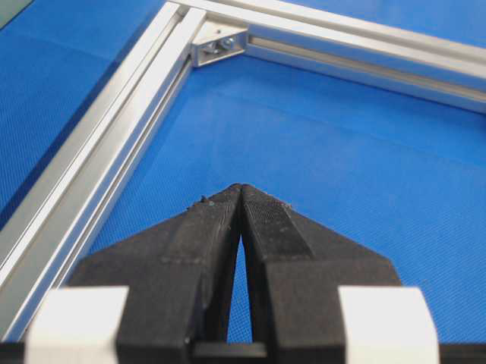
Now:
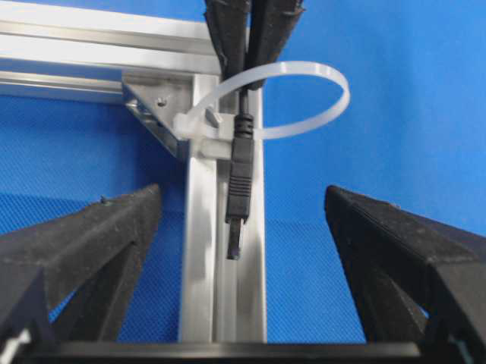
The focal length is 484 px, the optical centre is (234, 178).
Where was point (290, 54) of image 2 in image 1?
out of view
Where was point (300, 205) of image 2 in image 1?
out of view
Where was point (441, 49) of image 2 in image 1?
out of view
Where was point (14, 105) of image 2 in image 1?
[423, 103]
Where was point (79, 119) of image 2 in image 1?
[467, 119]
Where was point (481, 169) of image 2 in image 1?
out of view
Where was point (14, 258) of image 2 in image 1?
on the gripper
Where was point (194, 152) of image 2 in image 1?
out of view
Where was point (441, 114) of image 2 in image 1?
out of view
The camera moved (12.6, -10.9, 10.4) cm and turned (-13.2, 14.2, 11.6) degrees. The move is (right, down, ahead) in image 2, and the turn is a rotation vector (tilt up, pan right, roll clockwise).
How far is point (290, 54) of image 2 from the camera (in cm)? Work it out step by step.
In image 1: out of view, so can't triangulate
Depth ≈ 25.4 cm
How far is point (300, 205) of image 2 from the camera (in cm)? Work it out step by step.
In image 1: out of view, so can't triangulate
Depth ≈ 21.8 cm
